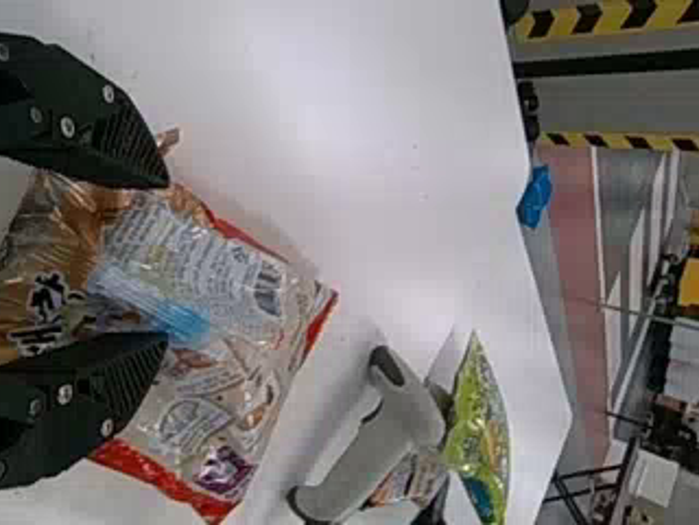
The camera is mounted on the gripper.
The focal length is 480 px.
How far away does the surface at x=453, y=31 sit from the point where this was shot?
Approximately 44.3 centimetres
When you look at this picture and think about how far things are from the camera, which would you say is nearer, the surface at x=420, y=217 or the surface at x=84, y=36?
The surface at x=84, y=36
Need to know if the surface at x=634, y=331 is further from the camera than the surface at x=525, y=403. Yes or no?
Yes
Find the depth of the surface at x=147, y=55.
Approximately 23.5 centimetres
How far is the surface at x=376, y=237 from me, looking through this camera?
Approximately 41.8 centimetres
